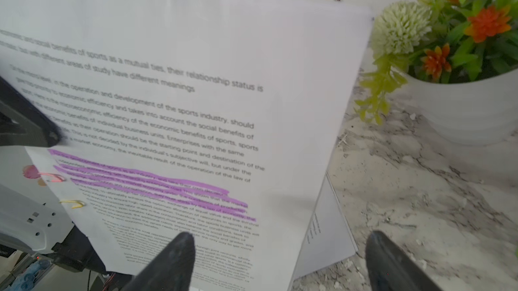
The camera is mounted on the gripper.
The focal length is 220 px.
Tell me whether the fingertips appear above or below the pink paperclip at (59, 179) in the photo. Below
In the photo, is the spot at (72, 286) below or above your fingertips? Below
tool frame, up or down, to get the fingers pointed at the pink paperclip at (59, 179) Down
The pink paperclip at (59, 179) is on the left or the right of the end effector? Left
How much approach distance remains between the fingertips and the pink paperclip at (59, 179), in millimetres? 63 millimetres
